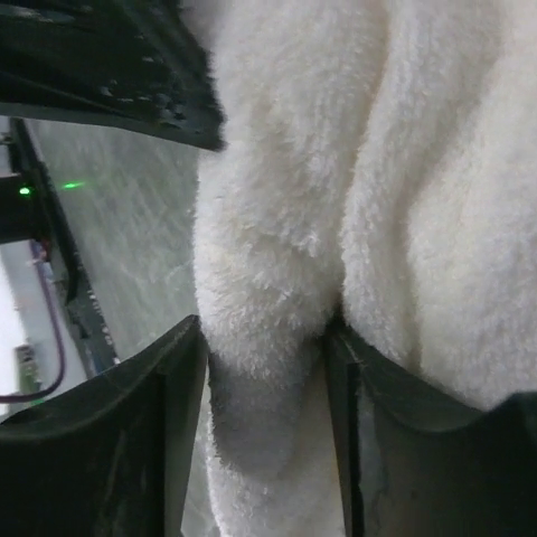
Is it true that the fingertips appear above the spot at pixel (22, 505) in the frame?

Yes.

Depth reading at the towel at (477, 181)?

It's about 9.1 centimetres away.

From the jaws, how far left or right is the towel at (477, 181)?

It comes to 4.2 centimetres to the right.

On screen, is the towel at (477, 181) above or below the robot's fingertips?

The towel at (477, 181) appears above the robot's fingertips in the image.

